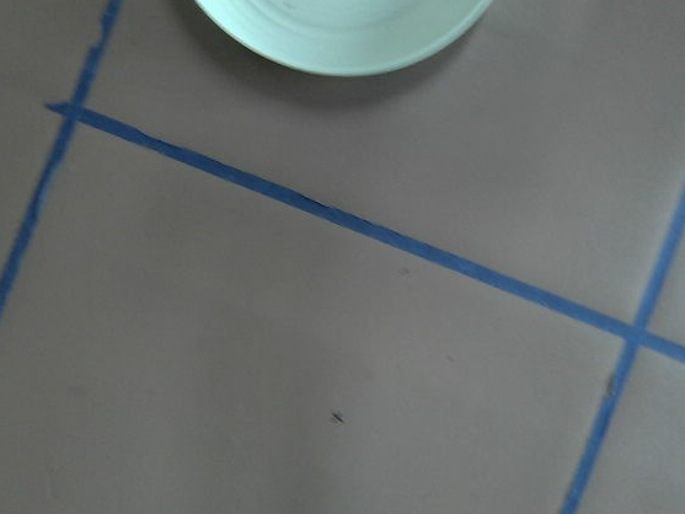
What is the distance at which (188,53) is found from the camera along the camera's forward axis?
38.4 centimetres

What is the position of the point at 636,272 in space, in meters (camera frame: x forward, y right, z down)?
(0.380, 0.198, 0.010)

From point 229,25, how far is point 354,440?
0.922 feet

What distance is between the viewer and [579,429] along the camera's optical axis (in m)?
0.380

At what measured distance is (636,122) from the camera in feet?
1.246

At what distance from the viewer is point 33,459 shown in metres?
0.385

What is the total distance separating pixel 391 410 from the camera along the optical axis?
38.2 centimetres

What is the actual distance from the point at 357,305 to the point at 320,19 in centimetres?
19.1

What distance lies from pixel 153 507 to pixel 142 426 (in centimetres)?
5.5

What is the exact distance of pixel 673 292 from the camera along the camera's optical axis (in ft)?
1.245

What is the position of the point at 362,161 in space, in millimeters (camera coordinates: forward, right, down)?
(382, 13, -64)

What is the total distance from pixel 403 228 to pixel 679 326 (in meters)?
0.198

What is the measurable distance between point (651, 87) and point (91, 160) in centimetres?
38.0

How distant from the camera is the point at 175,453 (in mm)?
384

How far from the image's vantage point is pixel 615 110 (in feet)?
1.247

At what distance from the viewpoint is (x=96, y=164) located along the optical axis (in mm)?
384

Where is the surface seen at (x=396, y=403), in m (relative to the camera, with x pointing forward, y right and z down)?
(0.382, 0.036, 0.099)

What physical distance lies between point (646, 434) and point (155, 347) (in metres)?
0.336
